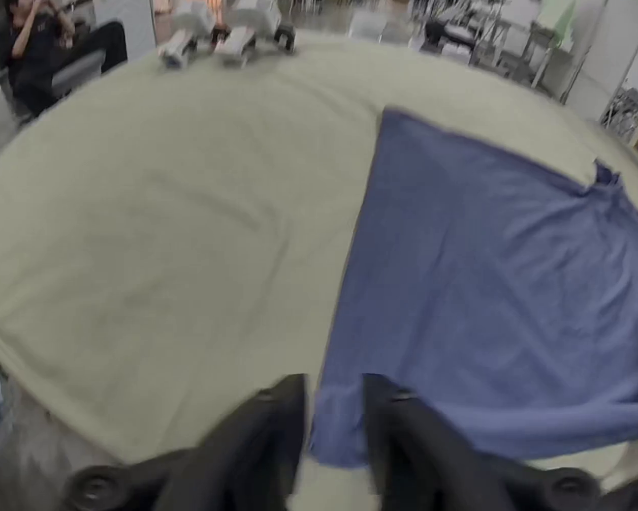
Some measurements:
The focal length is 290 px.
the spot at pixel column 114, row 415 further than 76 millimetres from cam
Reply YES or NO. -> YES
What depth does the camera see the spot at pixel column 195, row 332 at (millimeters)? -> 187
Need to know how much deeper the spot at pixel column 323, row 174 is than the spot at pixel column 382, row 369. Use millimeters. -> 114
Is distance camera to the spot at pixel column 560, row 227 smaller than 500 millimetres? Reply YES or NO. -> YES
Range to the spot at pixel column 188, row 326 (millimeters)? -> 189
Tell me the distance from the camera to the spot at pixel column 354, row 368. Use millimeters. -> 180
